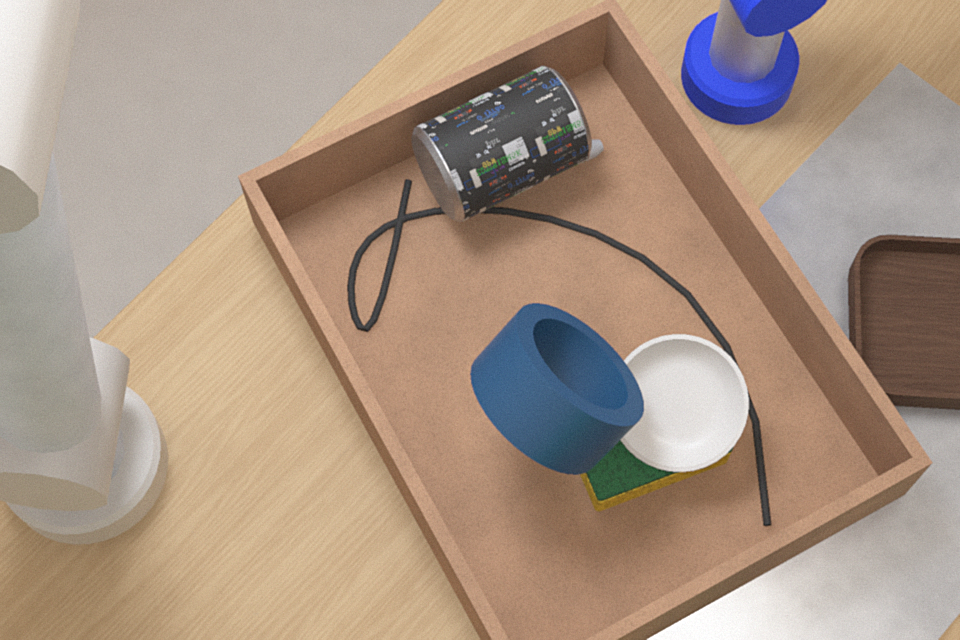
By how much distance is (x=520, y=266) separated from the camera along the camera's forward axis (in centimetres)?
113.5

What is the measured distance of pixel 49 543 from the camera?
1.066 meters

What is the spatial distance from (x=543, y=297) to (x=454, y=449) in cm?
13.0

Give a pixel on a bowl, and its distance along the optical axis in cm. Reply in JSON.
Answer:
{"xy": [686, 403], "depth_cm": 104.5}

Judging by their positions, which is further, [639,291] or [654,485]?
[639,291]

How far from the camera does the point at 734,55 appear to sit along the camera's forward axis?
112.7cm

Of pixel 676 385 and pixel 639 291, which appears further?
pixel 639 291

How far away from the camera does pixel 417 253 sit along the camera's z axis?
114.0 centimetres

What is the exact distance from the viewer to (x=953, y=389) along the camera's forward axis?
1.096m

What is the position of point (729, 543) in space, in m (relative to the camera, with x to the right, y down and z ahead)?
(0.167, 0.150, 1.056)

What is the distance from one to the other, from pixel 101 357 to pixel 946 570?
1.873ft

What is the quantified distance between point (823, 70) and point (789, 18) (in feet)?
0.476

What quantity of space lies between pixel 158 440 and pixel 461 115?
30.3 centimetres

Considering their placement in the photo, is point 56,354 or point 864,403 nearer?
point 56,354

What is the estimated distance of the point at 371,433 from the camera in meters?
1.065

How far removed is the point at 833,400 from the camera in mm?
1084

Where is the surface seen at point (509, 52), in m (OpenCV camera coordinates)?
(0.021, -0.190, 1.119)

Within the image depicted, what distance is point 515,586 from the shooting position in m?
1.047
